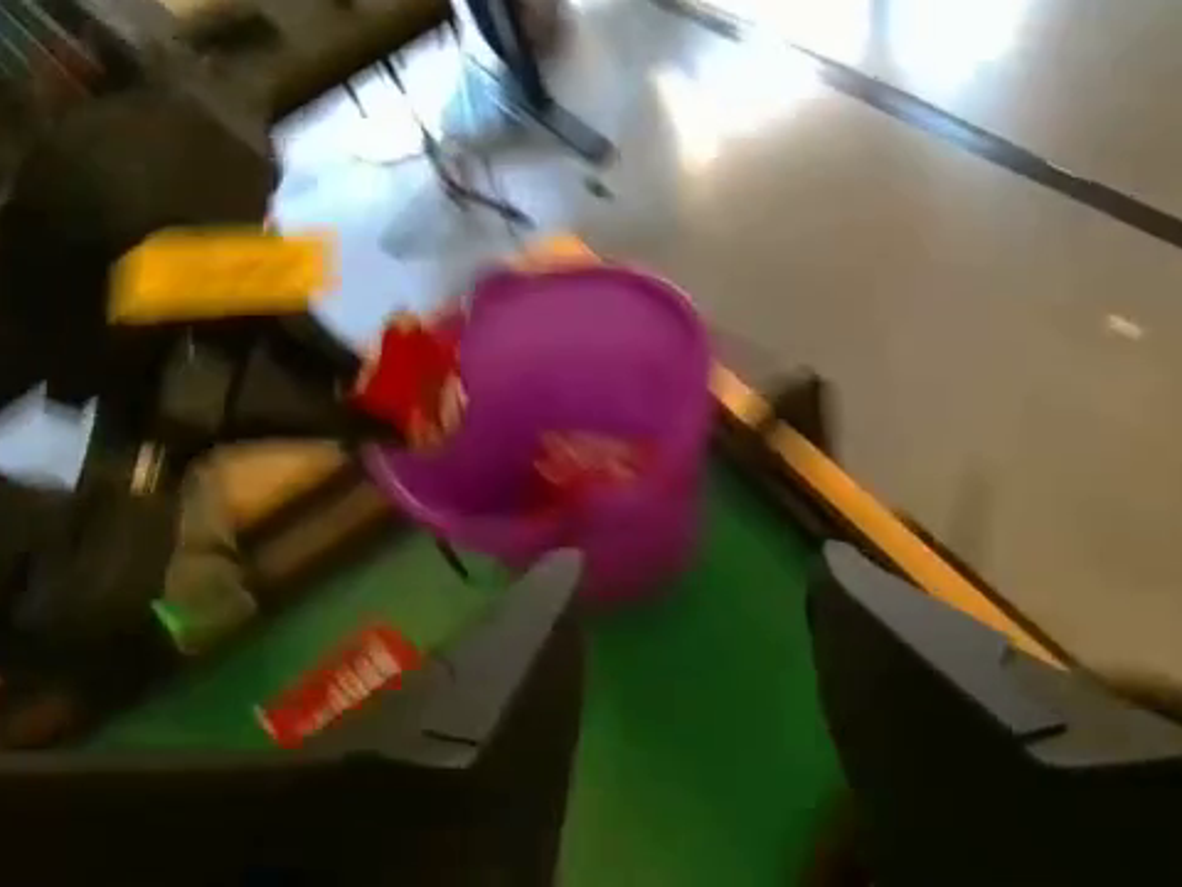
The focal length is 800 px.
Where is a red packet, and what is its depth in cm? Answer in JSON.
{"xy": [375, 656], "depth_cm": 45.0}
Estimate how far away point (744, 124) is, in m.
2.24
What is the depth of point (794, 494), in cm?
44.8
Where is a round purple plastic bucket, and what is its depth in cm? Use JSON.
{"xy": [582, 336], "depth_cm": 44.3}
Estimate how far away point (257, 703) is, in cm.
45.6
